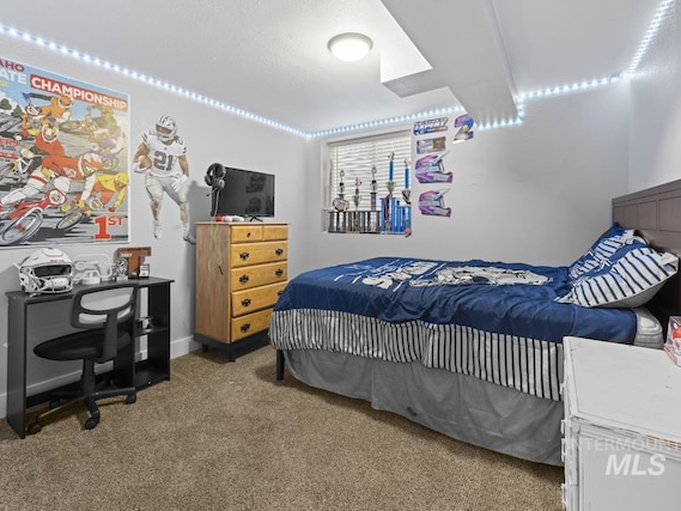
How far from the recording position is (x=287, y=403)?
7.68 ft

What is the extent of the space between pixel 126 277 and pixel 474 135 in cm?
336

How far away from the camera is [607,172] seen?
3.01m

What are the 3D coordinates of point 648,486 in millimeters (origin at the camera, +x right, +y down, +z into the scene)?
(671, 505, 797)

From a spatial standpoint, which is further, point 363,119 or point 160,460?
point 363,119

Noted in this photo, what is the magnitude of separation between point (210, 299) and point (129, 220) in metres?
0.92

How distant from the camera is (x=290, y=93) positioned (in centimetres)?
327

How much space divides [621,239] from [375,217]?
2440 millimetres

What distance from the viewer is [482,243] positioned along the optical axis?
11.7ft

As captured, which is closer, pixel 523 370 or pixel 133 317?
pixel 523 370

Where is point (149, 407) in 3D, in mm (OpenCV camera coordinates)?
(-1246, 987, 2275)

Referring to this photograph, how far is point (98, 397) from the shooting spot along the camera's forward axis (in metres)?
2.21

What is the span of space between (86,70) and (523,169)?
144 inches

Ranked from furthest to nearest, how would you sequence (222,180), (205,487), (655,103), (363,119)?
(363,119)
(222,180)
(655,103)
(205,487)

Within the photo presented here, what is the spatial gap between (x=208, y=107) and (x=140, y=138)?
31.3 inches

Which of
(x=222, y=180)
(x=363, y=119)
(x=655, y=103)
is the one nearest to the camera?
(x=655, y=103)

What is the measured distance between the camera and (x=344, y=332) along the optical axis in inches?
90.9

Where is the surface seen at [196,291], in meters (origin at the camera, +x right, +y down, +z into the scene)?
(-1.34, 0.33, 3.27)

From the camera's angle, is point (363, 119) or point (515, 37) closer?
point (515, 37)

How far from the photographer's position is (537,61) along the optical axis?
2649 millimetres

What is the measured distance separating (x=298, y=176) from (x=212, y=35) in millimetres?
2368

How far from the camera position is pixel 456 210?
3677mm

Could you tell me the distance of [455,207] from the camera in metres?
3.68
